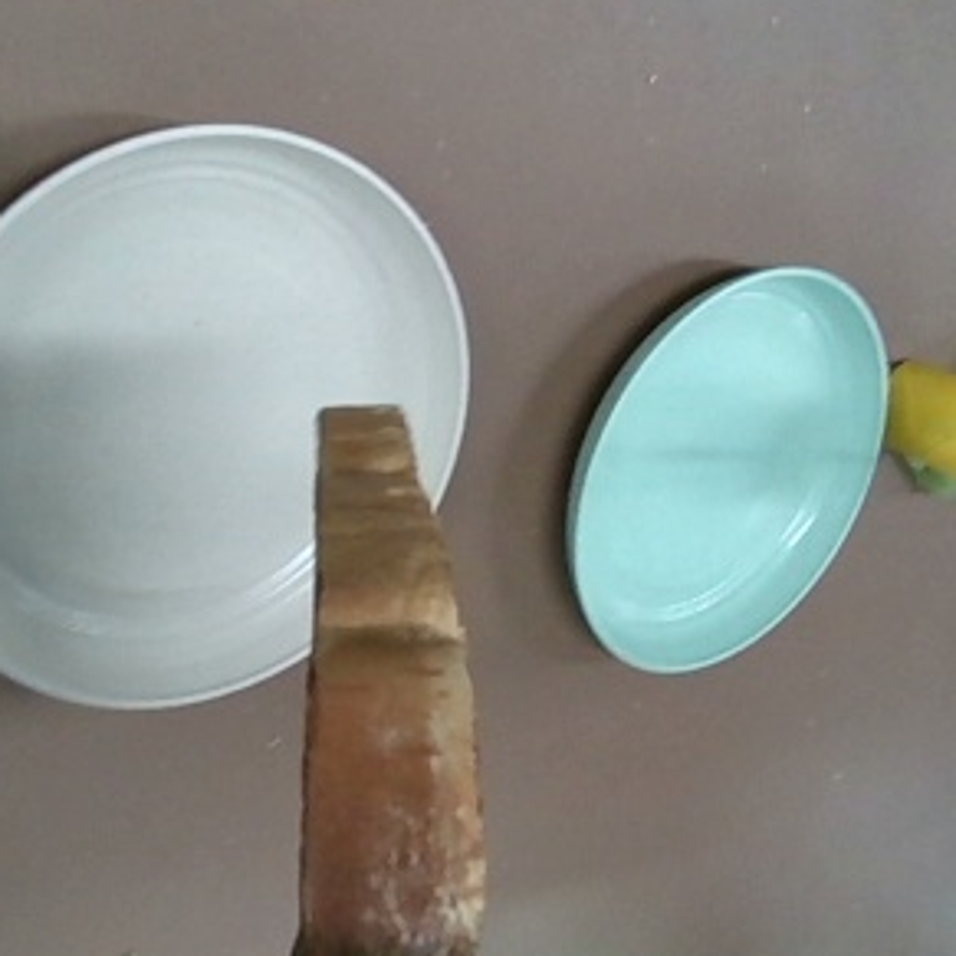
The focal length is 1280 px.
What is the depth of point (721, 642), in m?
0.642
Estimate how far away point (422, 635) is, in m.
0.142
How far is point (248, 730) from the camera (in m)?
0.507
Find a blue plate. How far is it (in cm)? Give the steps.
Position in the image: (730, 448)
Edges: (629, 661), (823, 274)
Size in the image = √((823 − 629)² + (661 − 274)²) = 433 px
Physical size ≈ 20.1 cm
Distance from the camera = focal length × physical size / size in the image = 1280 × 20.1 / 433 = 59.4 cm
